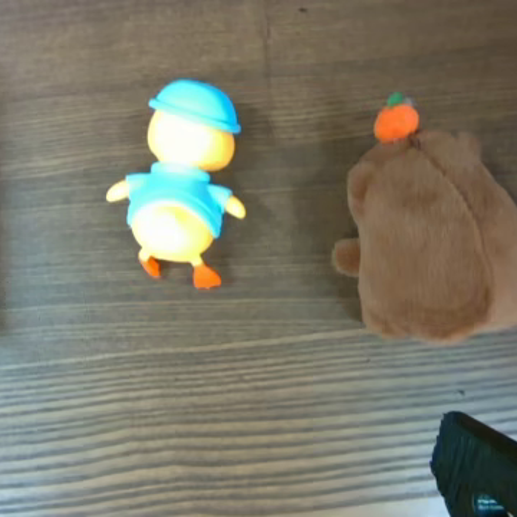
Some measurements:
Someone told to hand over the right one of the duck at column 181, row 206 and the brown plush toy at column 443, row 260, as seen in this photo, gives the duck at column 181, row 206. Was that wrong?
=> yes
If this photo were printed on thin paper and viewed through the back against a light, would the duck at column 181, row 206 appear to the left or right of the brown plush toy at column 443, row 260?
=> right
